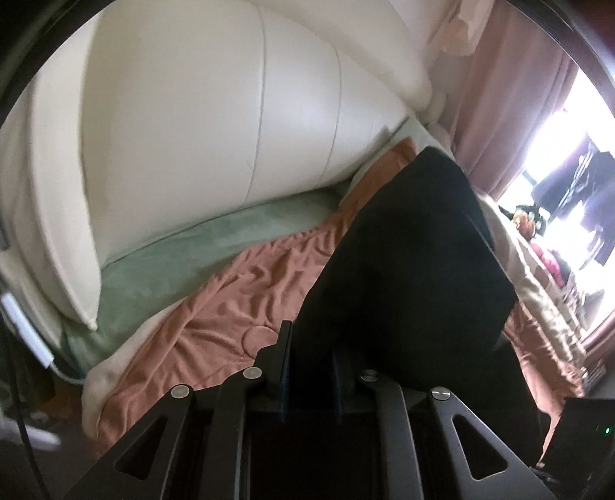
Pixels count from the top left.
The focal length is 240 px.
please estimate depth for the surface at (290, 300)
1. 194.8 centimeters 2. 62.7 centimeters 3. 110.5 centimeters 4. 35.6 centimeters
4. 35.6 centimeters
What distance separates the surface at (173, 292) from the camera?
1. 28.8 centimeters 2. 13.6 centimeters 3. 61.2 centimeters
1. 28.8 centimeters
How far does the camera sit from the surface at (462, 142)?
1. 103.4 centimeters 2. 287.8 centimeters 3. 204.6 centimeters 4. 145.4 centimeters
1. 103.4 centimeters
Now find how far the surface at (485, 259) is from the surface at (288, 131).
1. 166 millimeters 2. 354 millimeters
2. 354 millimeters
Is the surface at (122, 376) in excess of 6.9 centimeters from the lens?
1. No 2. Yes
2. Yes
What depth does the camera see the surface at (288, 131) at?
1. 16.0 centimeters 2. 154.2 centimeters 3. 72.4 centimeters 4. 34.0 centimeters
4. 34.0 centimeters
